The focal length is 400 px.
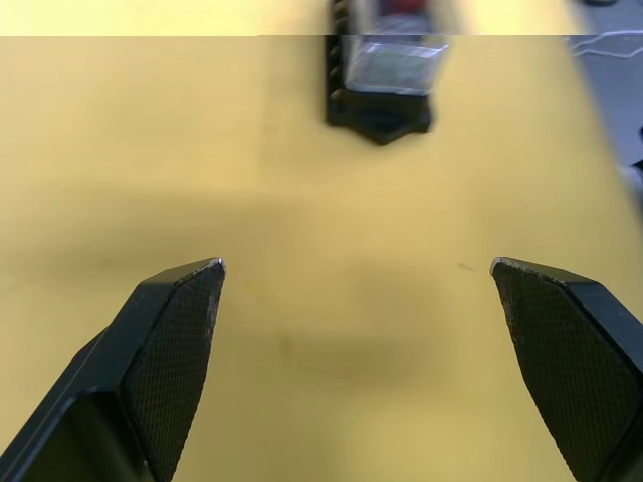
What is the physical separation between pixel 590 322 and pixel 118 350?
0.078 m

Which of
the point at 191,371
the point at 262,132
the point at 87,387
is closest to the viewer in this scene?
the point at 87,387

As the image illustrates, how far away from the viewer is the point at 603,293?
0.072 meters

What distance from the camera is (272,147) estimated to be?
0.173 meters

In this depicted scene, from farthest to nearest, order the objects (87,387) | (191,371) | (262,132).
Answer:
(262,132)
(191,371)
(87,387)

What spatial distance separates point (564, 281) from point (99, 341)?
0.277 feet

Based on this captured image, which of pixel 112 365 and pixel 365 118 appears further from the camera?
pixel 365 118

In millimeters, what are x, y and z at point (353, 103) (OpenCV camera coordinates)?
(14, -60, 175)

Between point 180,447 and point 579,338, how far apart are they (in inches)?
2.97

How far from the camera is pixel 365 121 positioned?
179 millimetres

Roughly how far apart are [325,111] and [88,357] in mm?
153

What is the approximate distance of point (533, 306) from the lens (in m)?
0.084

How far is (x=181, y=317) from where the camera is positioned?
0.244ft

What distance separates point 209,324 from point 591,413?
7.7cm

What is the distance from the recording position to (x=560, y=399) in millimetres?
75

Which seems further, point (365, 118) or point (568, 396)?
point (365, 118)

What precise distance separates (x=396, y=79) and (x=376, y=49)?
17 millimetres

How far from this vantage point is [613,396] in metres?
0.062

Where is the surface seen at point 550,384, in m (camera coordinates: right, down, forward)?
(0.046, 0.029, 0.078)

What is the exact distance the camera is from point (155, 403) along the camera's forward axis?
2.52 inches

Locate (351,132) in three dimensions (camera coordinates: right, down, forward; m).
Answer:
(0.014, -0.050, 0.184)

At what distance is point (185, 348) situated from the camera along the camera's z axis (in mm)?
76
